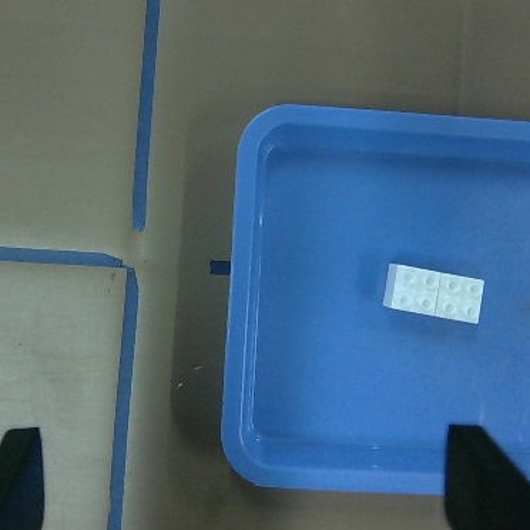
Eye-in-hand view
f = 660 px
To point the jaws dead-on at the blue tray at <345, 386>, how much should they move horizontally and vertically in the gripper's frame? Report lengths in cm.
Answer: right 9.6 cm, down 12.0 cm
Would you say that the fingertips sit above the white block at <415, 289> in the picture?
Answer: no
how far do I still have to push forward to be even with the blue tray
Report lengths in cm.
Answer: 31.9 cm
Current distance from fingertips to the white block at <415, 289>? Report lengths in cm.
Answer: 35.0 cm
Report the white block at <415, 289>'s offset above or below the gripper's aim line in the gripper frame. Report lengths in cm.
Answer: down 4.6 cm
